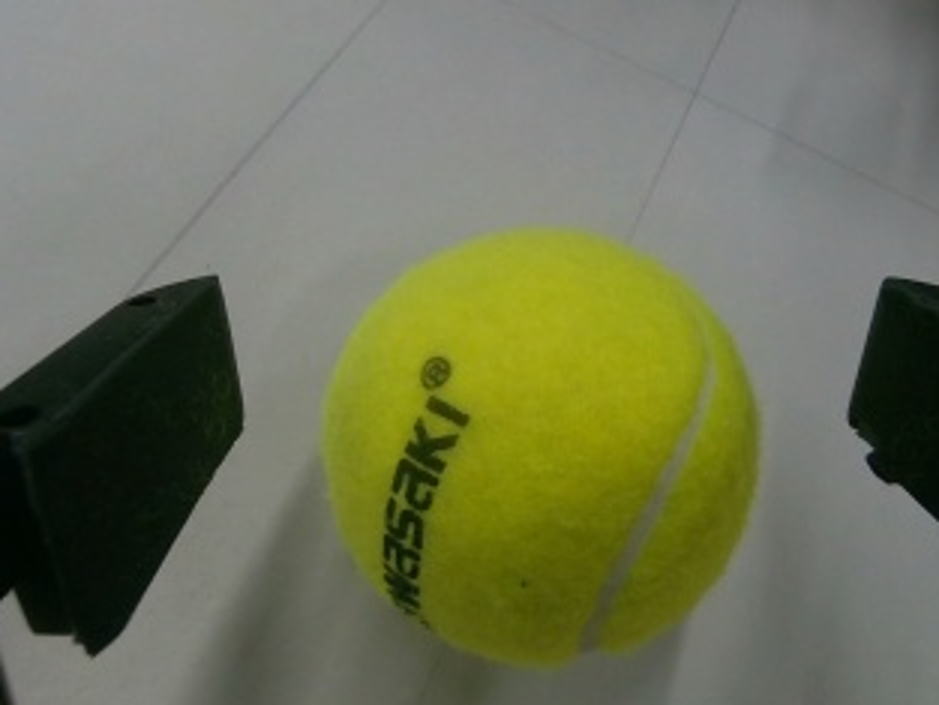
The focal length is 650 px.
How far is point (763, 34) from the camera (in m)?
0.210
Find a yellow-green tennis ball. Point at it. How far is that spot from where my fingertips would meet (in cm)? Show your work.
Where the fingertips would meet: pixel (531, 331), depth ≈ 10.8 cm
Yellow-green tennis ball: pixel (541, 409), depth ≈ 7.5 cm
Forward = object depth - fingertip depth = 7.5 - 10.8 = -3.3 cm
Right of the fingertips ≈ 0.0 cm
Down from the fingertips ≈ 1.0 cm
Straight-line distance = √(forward² + right² + down²) = √((-3.3)² + 0.0² + 1.0²) = 3.4 cm
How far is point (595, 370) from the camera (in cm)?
7.7
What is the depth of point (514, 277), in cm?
8.4
